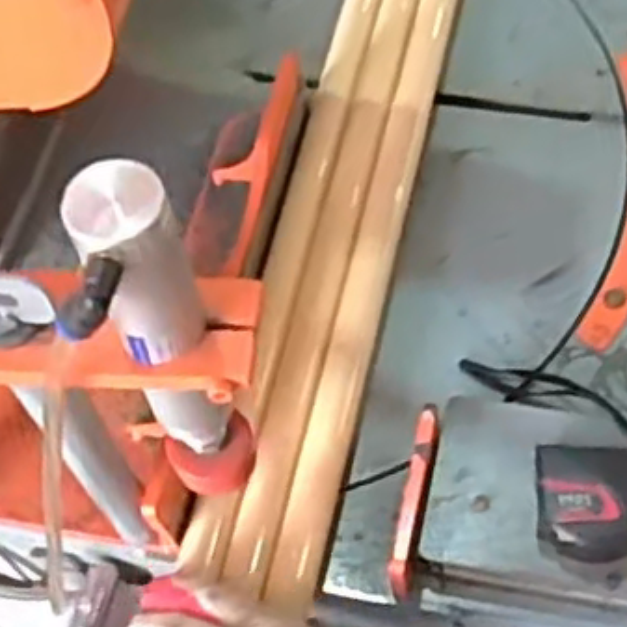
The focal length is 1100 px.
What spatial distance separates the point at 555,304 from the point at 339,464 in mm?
183

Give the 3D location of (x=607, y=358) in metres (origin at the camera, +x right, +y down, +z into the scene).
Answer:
(0.188, 0.028, 0.695)

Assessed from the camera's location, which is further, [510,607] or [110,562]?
[110,562]

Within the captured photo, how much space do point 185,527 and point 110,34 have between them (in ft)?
1.046

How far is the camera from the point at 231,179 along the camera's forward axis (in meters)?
0.784

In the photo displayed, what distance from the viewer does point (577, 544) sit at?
1.871 feet

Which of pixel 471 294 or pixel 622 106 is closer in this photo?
pixel 471 294

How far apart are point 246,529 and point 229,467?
0.096m

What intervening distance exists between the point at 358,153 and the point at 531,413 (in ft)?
0.771

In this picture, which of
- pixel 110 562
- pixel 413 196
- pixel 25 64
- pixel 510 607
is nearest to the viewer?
pixel 25 64

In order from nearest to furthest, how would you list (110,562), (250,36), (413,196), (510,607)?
1. (510,607)
2. (110,562)
3. (413,196)
4. (250,36)

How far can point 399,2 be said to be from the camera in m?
0.857

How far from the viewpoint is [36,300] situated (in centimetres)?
45.1

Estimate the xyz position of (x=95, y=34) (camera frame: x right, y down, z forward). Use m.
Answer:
(-0.078, -0.100, 0.417)

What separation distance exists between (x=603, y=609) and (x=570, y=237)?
0.847 ft

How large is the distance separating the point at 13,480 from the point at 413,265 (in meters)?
0.292

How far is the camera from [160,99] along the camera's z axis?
845mm

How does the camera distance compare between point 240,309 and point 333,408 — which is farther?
point 333,408

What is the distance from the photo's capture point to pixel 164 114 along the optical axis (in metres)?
0.836

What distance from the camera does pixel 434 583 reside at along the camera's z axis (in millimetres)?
626

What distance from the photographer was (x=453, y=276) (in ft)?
2.394

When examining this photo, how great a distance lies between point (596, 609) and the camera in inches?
24.09

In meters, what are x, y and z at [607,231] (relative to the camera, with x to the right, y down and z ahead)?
(0.199, -0.055, 0.743)
